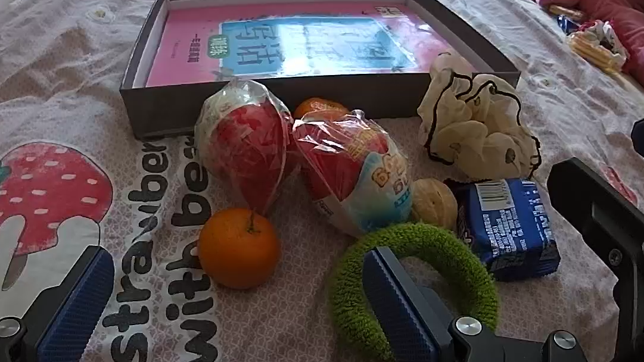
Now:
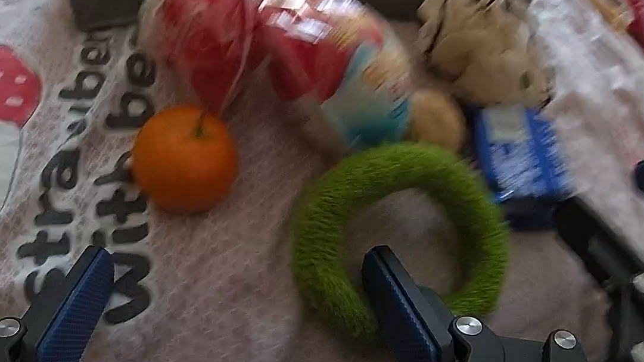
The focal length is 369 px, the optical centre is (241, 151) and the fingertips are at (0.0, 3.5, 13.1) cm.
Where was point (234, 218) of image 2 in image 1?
[279, 291]
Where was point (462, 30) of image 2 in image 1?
[453, 123]
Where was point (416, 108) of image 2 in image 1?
[416, 194]
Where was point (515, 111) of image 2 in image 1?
[502, 182]
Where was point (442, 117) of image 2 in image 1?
[438, 199]
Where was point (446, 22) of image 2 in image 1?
[439, 119]
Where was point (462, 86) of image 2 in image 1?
[457, 168]
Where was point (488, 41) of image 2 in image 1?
[476, 128]
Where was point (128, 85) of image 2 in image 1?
[187, 189]
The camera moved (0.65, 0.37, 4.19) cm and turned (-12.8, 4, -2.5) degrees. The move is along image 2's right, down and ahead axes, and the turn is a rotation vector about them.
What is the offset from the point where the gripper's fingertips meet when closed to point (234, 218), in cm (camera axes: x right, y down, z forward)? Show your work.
Same point in image 1: (279, 291)
Lens distortion: too large to triangulate
Depth: about 13.0 cm
Right of the camera = (x - centre x) * depth / focal length = (234 - 241) * 13.0 / 369 = -0.2 cm
Down from the camera = (y - centre y) * depth / focal length = (218 - 151) * 13.0 / 369 = 2.4 cm
From the fingertips = (right, down, depth) - fingertips = (-0.2, 2.4, 13.0) - (0.0, 3.5, 13.1) = (-0.2, -1.1, -0.1) cm
If I closed now, would that point be between the fingertips? maybe
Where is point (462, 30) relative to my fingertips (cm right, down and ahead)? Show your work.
Same point in image 1: (453, 123)
Lens distortion: too large to triangulate
Depth: about 13.8 cm
Right of the camera: about 10.0 cm
Down from the camera: about -5.5 cm
From the fingertips = (right, down, depth) - fingertips = (10.0, -5.5, 13.8) - (0.0, 3.5, 13.1) = (10.0, -9.0, 0.7) cm
If I closed now, would that point be between the fingertips? no
